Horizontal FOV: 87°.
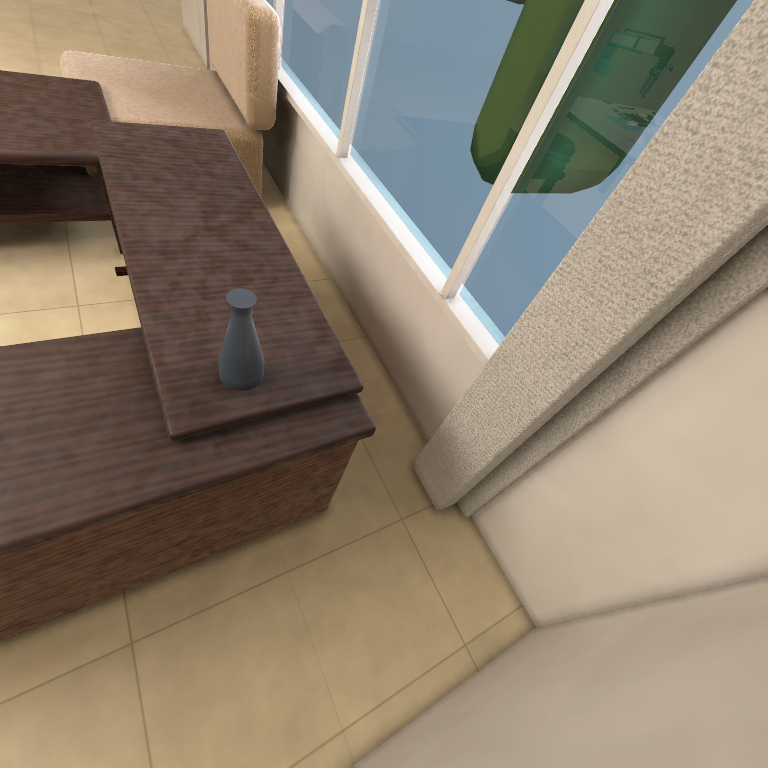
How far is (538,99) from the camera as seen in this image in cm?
91.5

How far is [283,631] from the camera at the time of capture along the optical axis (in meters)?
1.221

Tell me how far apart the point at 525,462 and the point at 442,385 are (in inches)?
18.19

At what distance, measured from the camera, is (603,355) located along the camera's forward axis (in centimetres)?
85.9

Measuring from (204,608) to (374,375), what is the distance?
44.45 inches

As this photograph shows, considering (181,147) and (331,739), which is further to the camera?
(181,147)

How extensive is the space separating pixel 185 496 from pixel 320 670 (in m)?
0.755

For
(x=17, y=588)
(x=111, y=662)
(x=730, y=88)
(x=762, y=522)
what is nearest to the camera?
(x=730, y=88)

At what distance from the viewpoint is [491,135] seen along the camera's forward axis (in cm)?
108.7

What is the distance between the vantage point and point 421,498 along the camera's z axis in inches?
63.32

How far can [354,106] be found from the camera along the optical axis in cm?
160.4

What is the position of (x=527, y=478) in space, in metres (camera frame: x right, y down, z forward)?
(0.468, 0.308, 1.307)

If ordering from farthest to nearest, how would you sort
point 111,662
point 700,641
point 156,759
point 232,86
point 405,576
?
point 232,86, point 405,576, point 111,662, point 156,759, point 700,641

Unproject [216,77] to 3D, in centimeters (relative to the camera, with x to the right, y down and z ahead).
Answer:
(-98.7, -180.7, 236.3)

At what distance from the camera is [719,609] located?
776 mm

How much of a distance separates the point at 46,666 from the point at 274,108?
2.395 metres

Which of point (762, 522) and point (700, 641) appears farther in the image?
point (762, 522)

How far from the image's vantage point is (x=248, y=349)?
0.849m

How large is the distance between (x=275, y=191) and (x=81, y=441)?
229.8 cm

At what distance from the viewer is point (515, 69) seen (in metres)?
0.981

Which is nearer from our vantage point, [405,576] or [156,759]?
[156,759]

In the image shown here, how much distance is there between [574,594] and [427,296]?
1.119 m

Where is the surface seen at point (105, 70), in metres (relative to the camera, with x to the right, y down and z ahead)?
(-1.426, -1.606, 2.053)
